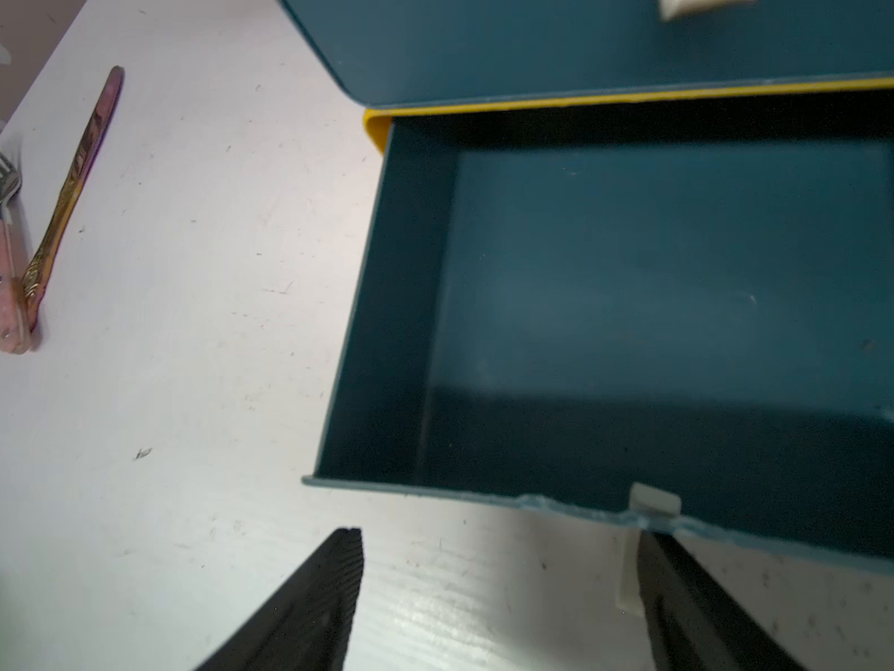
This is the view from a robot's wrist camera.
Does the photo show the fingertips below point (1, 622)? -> No.
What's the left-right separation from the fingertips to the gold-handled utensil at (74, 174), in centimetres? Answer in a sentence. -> The TCP must translate sideways to align with the gold-handled utensil at (74, 174), by 32.0 centimetres to the left.
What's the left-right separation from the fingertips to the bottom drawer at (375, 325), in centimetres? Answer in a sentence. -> The TCP must translate sideways to align with the bottom drawer at (375, 325), by 4.1 centimetres to the left.
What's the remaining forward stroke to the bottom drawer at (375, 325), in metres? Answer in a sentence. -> The along-axis distance from the fingertips to the bottom drawer at (375, 325) works out to 0.053 metres.
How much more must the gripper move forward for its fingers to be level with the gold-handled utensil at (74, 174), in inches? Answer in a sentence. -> For the fingertips to be even with the gold-handled utensil at (74, 174), the arm must advance 9.4 inches.
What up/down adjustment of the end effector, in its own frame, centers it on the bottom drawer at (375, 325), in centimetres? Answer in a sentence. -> The TCP, moving up or down in the tool frame to center on the bottom drawer at (375, 325), needs to go 3.3 centimetres up.
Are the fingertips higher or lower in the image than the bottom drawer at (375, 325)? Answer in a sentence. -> The fingertips are lower in the image.
